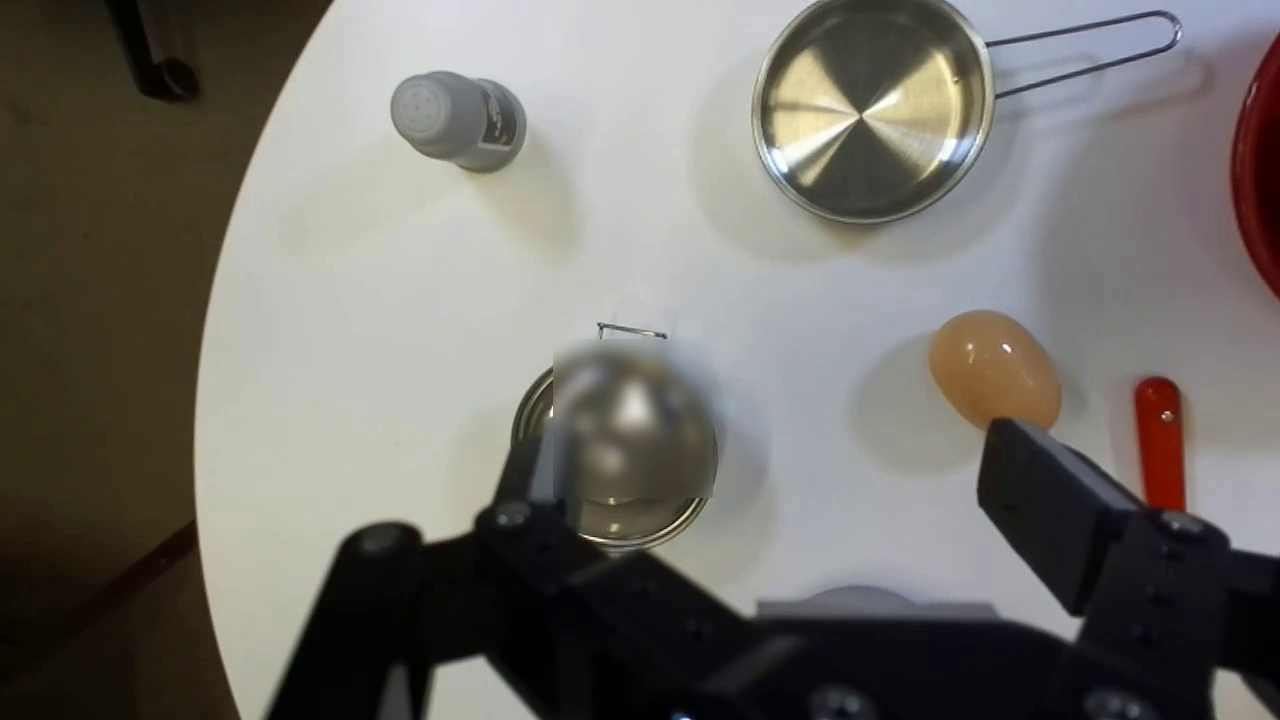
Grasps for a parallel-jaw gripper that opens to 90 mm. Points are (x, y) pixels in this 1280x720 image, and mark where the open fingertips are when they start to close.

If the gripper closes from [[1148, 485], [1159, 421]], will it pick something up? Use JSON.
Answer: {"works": false, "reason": "too_narrow"}

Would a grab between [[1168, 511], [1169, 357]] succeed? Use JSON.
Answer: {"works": true}

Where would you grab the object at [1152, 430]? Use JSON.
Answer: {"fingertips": [[1106, 439], [1203, 432]]}

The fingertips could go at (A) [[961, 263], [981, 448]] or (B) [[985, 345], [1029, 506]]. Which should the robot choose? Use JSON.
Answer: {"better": "A", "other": "finger_hits_object"}

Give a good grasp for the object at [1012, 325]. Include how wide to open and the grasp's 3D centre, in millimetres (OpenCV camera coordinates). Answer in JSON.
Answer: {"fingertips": [[931, 420], [1033, 304]], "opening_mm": 67, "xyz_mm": [153, 0, 332]}

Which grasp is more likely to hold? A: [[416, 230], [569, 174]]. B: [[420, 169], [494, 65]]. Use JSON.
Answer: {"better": "B", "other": "misses"}

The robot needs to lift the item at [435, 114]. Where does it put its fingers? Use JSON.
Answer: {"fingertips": [[447, 187], [478, 55]]}

